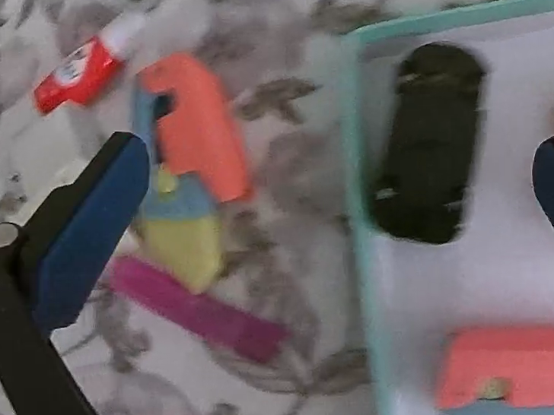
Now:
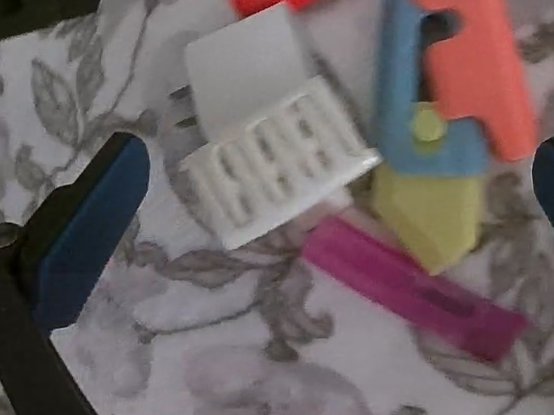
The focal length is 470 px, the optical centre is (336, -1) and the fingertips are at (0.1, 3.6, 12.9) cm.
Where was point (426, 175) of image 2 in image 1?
[170, 220]
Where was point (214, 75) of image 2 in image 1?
[30, 162]
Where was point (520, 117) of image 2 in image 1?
[228, 168]
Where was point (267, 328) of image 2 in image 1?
[109, 347]
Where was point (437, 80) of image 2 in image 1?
[165, 146]
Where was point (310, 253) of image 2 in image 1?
[118, 285]
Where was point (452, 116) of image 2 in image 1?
[178, 172]
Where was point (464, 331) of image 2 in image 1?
[234, 339]
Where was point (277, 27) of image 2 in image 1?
[63, 121]
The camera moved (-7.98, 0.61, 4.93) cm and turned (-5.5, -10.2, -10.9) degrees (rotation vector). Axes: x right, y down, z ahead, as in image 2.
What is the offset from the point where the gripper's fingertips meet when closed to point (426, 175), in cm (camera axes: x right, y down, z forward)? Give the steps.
Same point in image 1: (170, 220)
Lens distortion: too large to triangulate
Depth ≈ 14.0 cm
Right of the camera ≈ 2.9 cm
Down from the camera ≈ 5.6 cm
Offset = (right, down, depth) - fingertips = (2.9, 5.6, 14.0) - (0.1, 3.6, 12.9) = (2.8, 2.0, 1.1) cm
Is that point where the fingertips would close? no
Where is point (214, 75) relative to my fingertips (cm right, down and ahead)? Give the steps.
Same point in image 1: (30, 162)
Lens distortion: too large to triangulate
Depth ≈ 15.9 cm
Right of the camera ≈ -4.3 cm
Down from the camera ≈ 2.7 cm
Offset = (right, down, depth) - fingertips = (-4.3, 2.7, 15.9) - (0.1, 3.6, 12.9) = (-4.4, -0.9, 3.0) cm
Is that point where the fingertips would close? no
